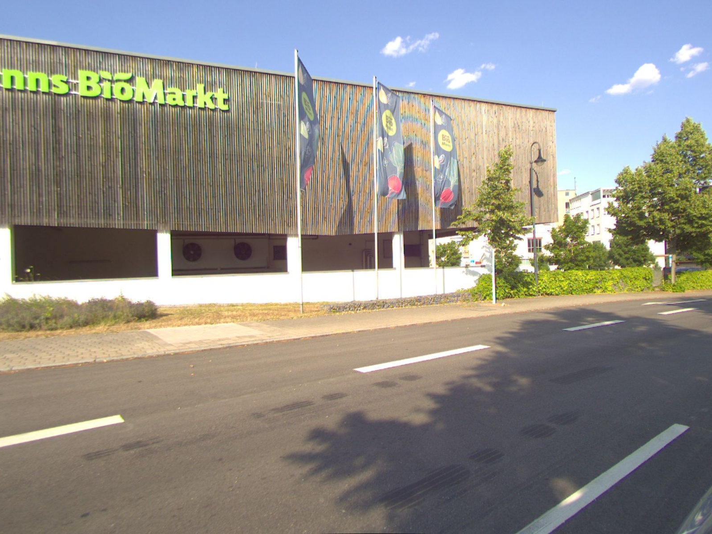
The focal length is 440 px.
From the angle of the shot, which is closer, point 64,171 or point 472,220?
point 64,171

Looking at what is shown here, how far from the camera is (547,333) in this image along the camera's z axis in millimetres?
9268

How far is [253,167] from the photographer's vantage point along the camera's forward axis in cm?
1667

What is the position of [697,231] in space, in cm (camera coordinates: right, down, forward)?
(1701, -168, 2119)

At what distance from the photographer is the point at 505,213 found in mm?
14865

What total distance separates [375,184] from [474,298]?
5.95 meters

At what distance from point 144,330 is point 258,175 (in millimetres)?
8489

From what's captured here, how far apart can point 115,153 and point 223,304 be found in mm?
6049

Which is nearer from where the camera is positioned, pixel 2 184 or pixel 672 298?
pixel 2 184

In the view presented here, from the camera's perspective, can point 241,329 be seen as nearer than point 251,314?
Yes

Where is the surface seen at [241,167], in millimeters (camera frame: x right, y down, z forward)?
(-4240, -3542, 16597)

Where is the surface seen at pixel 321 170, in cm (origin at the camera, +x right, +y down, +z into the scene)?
(-133, -367, 1753)

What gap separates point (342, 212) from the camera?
701 inches

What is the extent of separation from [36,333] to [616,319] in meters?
13.8

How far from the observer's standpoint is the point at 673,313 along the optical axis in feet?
41.5

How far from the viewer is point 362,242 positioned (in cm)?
2486

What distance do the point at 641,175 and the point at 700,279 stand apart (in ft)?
25.7

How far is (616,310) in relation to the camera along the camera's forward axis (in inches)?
542

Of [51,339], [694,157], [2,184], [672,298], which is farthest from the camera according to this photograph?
[694,157]

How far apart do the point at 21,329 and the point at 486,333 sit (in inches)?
392

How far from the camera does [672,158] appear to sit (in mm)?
22073

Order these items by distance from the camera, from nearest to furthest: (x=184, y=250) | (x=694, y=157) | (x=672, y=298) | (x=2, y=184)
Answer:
1. (x=2, y=184)
2. (x=672, y=298)
3. (x=184, y=250)
4. (x=694, y=157)

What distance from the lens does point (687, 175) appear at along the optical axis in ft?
72.9
